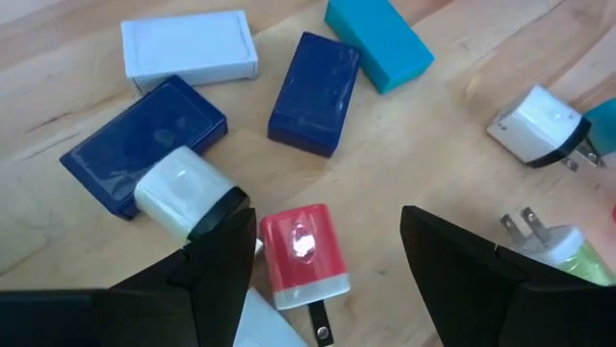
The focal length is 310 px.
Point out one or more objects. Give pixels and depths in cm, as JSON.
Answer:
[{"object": "white-and-black cube", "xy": [185, 196], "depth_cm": 11.6}, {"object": "dark blue block", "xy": [144, 143], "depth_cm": 13.3}, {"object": "red-and-white plug cube", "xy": [303, 253], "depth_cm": 12.0}, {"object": "white flat block", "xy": [189, 47], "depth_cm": 15.4}, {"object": "teal block", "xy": [378, 43], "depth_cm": 17.4}]

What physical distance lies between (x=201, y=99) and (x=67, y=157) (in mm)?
59

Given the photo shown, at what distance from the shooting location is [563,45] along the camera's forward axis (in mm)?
221

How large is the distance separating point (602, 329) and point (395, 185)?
0.121m

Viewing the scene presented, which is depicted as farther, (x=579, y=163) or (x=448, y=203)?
(x=579, y=163)

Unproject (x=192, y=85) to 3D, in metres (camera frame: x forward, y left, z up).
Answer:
(0.164, 0.060, 0.045)

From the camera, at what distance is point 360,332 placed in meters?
0.136

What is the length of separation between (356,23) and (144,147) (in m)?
0.129

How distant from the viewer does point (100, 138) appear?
131 mm

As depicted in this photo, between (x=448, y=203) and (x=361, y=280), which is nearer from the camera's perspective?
(x=361, y=280)

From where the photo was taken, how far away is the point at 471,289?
0.070 metres

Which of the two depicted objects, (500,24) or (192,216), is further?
(500,24)

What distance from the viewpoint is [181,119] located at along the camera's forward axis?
5.46 inches

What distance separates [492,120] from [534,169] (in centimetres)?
3.6

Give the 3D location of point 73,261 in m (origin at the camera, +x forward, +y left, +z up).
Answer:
(0.128, 0.096, -0.037)

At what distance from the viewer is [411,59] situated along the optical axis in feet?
0.570

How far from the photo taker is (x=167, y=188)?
0.116 metres

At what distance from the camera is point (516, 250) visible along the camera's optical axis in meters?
0.151
